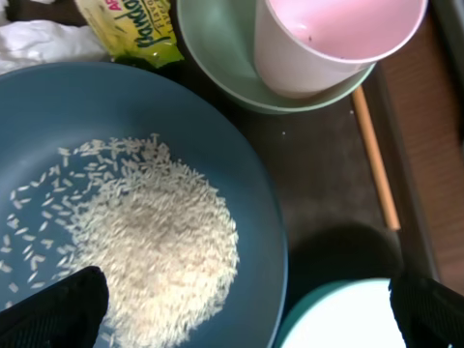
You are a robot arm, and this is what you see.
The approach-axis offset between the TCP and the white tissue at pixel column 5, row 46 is 5 inches.
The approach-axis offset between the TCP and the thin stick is 6 inches.
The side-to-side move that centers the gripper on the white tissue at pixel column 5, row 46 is 6 inches left.
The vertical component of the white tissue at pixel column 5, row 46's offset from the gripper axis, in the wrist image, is 2 inches up.
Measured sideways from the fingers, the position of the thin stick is 3 inches right.
